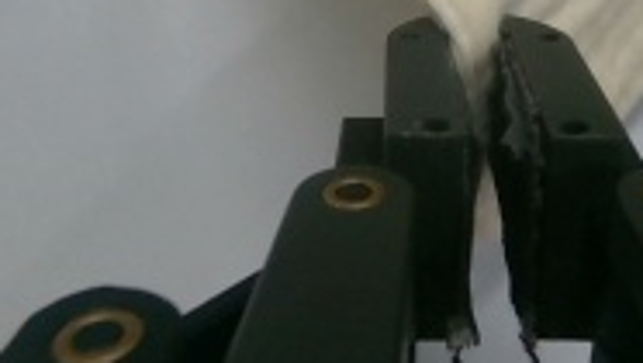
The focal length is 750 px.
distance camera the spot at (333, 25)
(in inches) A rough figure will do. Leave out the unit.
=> 6
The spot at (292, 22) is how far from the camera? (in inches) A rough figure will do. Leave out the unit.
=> 6
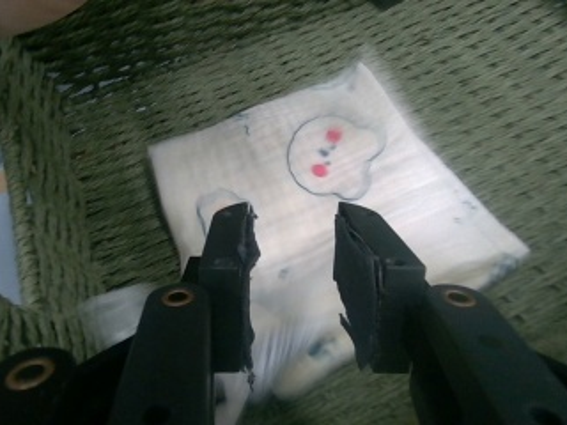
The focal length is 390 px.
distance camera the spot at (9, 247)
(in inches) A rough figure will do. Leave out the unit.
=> 8
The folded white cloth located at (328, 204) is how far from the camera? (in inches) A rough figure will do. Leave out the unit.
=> 8
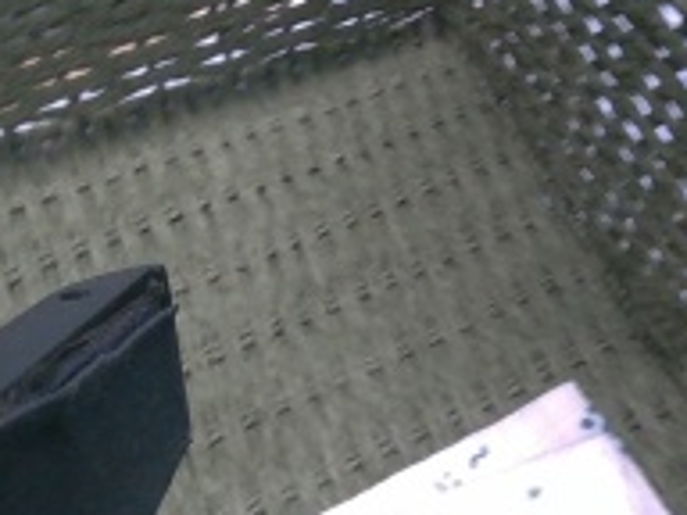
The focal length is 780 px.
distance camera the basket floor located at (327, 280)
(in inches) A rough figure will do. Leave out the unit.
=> 10
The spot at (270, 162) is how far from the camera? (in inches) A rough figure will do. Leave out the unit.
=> 11
